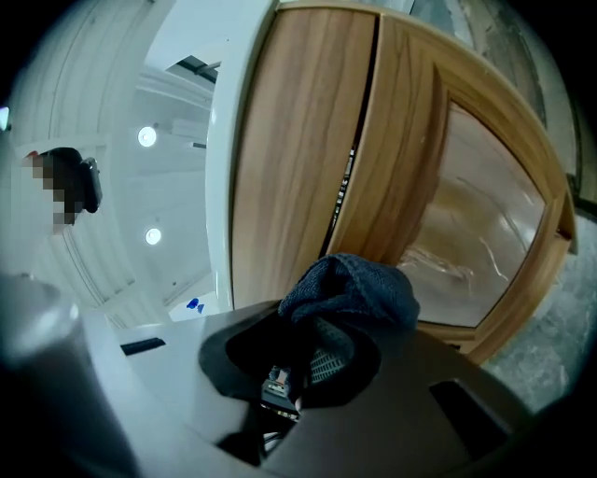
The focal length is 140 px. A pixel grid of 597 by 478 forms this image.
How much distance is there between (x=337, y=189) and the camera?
0.07 m

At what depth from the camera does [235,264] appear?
0.12 metres

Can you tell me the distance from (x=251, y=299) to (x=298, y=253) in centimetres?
8.5

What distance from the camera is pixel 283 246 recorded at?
0.09 m

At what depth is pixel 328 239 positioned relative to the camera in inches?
3.27

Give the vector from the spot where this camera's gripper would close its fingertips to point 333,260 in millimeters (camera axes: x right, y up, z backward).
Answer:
(31, 34, 17)

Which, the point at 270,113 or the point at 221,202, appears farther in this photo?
the point at 221,202

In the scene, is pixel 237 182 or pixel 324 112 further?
pixel 237 182

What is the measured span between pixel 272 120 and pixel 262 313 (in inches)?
4.51

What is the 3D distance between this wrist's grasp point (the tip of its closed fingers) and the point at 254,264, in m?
0.04

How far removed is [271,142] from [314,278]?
8.6cm

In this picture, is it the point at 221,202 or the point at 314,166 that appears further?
the point at 221,202

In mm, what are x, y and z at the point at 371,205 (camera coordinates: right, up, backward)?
(41, 14, -70)

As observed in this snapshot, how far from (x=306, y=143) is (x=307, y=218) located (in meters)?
0.04

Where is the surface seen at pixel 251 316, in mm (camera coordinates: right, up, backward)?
(-27, -50, -73)

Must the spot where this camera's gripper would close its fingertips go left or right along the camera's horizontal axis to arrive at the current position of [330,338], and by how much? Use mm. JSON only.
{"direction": "right", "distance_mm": 26}

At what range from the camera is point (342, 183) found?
69 millimetres

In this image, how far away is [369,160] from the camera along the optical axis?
6.1 cm

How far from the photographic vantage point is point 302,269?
9.5 cm

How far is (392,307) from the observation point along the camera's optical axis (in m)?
0.07

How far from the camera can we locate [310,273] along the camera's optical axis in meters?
0.09

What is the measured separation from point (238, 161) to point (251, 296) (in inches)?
4.84

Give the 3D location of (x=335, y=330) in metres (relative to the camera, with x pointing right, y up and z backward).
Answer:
(0.021, -0.052, -0.064)

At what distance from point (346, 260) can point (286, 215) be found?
4.8cm
